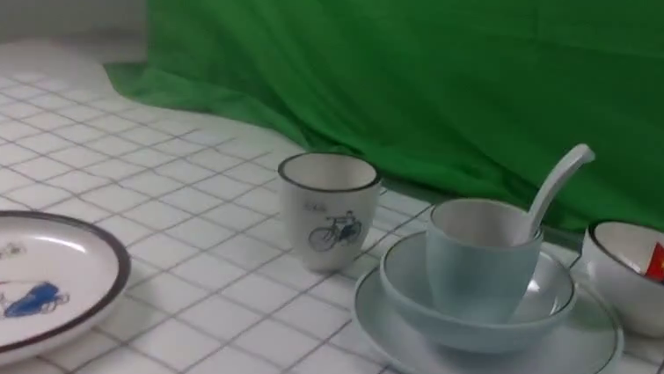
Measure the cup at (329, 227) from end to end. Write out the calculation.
True size: about 9.2 cm
Opposite edges: (329, 153), (329, 271)
Size in the image = 271 - 153 = 118 px
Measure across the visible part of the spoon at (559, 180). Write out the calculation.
True size: about 6.4 cm
Opposite edges: (526, 223), (587, 145)
Size in the image = sqrt((587 - 526)^2 + (223 - 145)^2) = 99 px
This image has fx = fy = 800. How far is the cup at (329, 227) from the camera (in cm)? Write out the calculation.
Depth = focal length * true size / size in the image = 800 * 9.2 / 118 = 62.4 cm
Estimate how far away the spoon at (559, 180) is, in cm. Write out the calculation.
Depth = focal length * true size / size in the image = 800 * 6.4 / 99 = 51.7 cm
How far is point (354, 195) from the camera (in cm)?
56.2
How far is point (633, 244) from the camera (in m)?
0.611
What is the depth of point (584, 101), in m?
0.673
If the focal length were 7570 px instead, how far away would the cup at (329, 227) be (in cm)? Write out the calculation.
Depth = focal length * true size / size in the image = 7570 * 9.2 / 118 = 590.2 cm
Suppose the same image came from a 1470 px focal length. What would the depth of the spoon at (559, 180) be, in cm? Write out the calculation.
Depth = focal length * true size / size in the image = 1470 * 6.4 / 99 = 95.0 cm
